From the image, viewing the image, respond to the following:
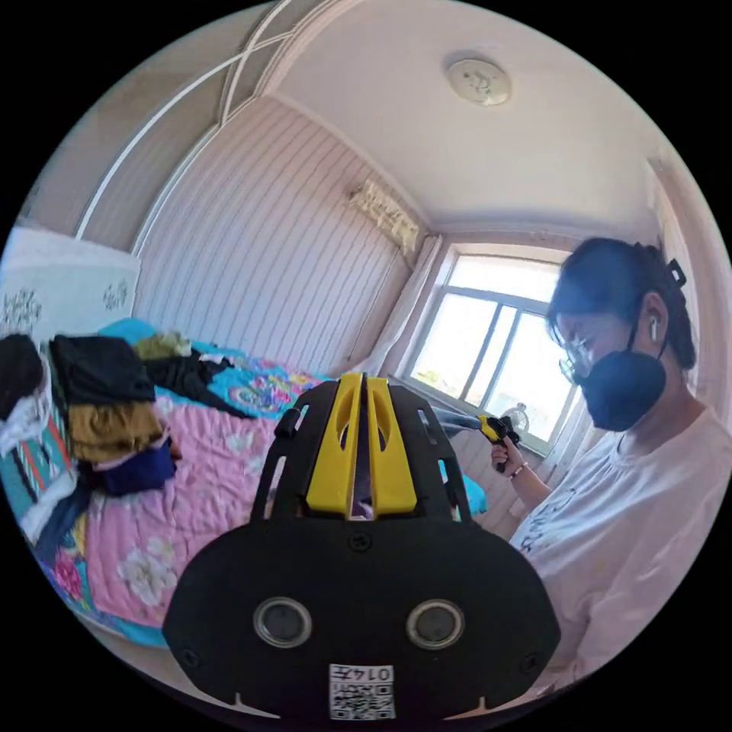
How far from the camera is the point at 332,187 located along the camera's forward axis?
7.068 ft

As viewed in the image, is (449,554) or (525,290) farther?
(525,290)

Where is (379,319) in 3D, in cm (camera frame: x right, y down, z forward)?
(16.8, -90.1, 349.0)

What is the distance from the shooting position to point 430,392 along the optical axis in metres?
3.022

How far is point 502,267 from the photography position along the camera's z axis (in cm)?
270.5

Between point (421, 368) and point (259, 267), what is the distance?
8.953ft

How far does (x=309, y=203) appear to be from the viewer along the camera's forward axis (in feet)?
6.976

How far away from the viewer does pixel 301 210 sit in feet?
6.942

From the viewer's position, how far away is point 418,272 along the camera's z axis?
10.852ft

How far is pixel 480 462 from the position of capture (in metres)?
2.166

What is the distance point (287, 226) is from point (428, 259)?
2.255 meters

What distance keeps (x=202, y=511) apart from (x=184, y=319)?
2.294m

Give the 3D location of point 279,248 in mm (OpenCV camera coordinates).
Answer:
(-1082, -1499, 2203)

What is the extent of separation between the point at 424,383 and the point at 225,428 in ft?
9.061

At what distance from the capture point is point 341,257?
8.868 ft

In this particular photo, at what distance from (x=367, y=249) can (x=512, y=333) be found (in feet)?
7.789

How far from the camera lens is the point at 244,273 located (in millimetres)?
2089

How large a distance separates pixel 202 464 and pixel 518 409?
2.813 metres

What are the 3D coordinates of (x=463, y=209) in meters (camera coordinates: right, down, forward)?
(1.436, -2.501, 2.517)

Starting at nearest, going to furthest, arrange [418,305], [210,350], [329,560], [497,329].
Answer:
1. [329,560]
2. [210,350]
3. [497,329]
4. [418,305]

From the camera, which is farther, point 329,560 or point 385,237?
point 385,237

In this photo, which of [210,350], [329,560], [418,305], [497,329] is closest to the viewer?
[329,560]

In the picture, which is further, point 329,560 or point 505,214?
point 505,214
